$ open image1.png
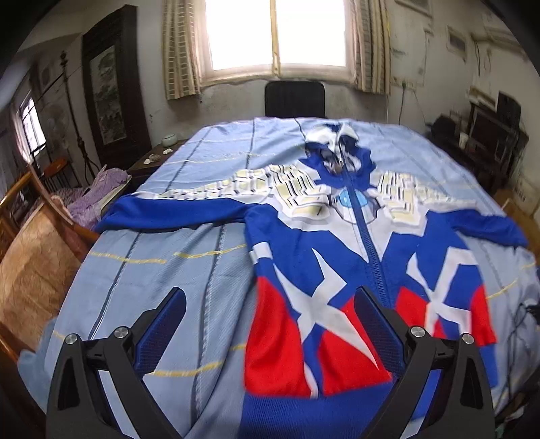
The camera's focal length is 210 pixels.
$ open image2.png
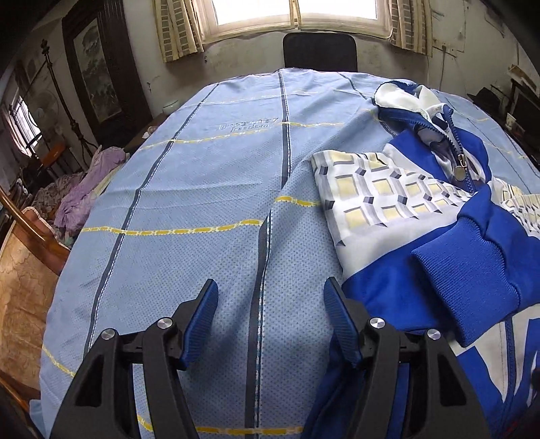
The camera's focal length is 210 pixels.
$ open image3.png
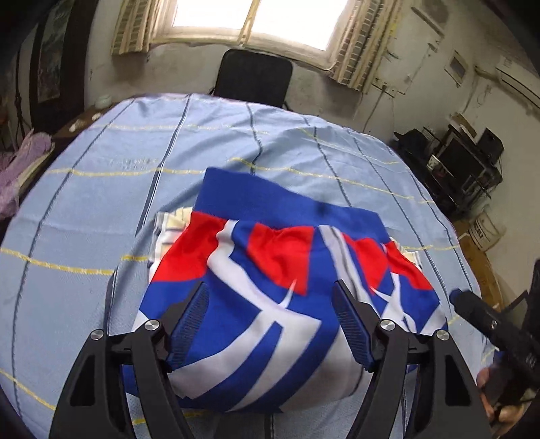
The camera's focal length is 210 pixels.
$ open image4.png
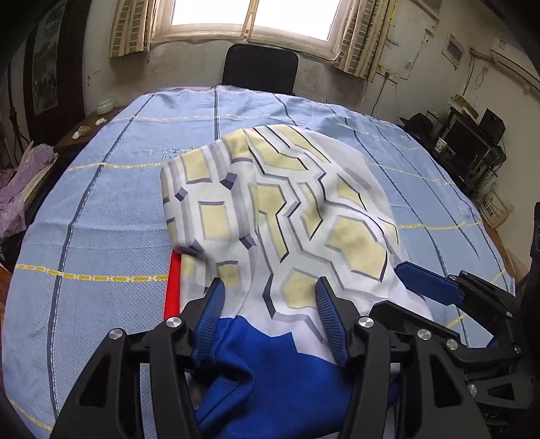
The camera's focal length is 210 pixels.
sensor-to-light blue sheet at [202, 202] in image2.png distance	0.179 metres
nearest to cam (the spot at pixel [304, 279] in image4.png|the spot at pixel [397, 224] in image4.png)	the spot at pixel [304, 279] in image4.png
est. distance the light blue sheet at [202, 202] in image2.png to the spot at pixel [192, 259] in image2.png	0.058 metres
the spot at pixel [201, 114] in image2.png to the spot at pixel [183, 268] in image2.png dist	0.294 metres
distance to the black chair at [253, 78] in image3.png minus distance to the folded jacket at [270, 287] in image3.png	0.825 metres
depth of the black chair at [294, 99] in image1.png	1.246 metres
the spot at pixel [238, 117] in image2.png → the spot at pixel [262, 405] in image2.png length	0.342 metres
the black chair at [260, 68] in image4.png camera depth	0.933 metres
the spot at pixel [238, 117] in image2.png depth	0.286 metres
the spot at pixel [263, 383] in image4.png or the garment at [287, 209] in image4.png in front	the spot at pixel [263, 383] in image4.png
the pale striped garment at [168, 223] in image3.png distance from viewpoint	0.192 metres
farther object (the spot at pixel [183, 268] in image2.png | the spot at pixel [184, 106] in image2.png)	the spot at pixel [184, 106] in image2.png
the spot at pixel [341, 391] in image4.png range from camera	0.068 metres
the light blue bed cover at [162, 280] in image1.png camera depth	0.233 metres
